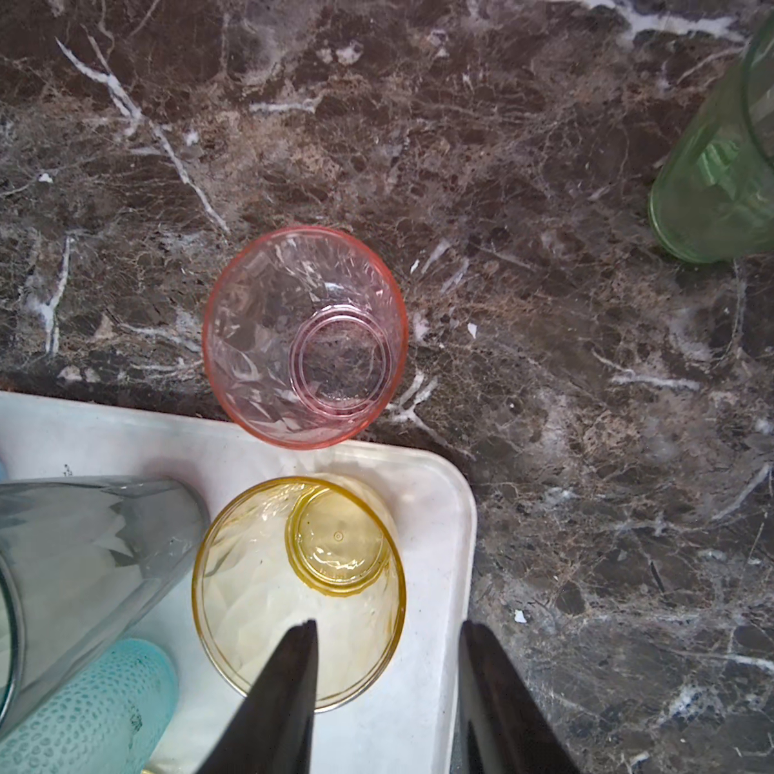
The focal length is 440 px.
Q1. Relative to the gripper's current aim, how far over and up or down is the tray seen at (391, 732)?
a) right by 0.3cm and down by 18.5cm
b) right by 0.3cm and up by 18.5cm
A1. a

Q2. By how much should the gripper move forward to bring its tips level with the tray seen at (391, 732)?
a) 8.2cm
b) 38.5cm
c) 17.7cm
d) 83.5cm
A2. a

